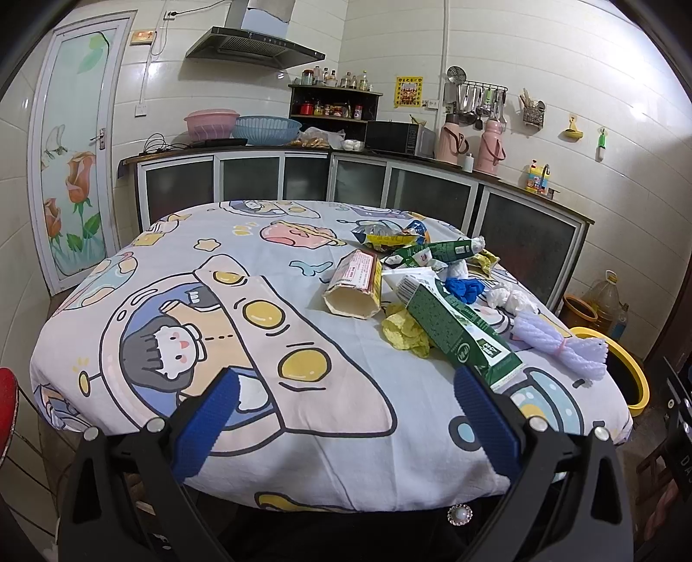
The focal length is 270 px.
Q1. Is the point at x=201, y=400 further away from the camera than the point at x=279, y=158?
A) No
B) Yes
A1. A

Q2. how far is the point at x=279, y=158 from the point at x=521, y=153 in real life
A) 3.10 metres
B) 5.65 metres
C) 1.70 metres
D) 0.93 metres
A2. C

Q3. Between the point at x=369, y=107 and the point at x=492, y=494, what's the distance?
A) 2.66 metres
B) 1.62 metres
A3. A

Q4. In three-dimensional space, how far apart are the point at x=201, y=400 and the point at x=269, y=138?
A) 0.65 metres
B) 0.39 metres
C) 1.10 metres
D) 1.84 metres
A4. D

Q5. How far is the point at x=521, y=153 from where the picture was taken?
A) 1.40 metres
B) 2.05 metres
A5. A

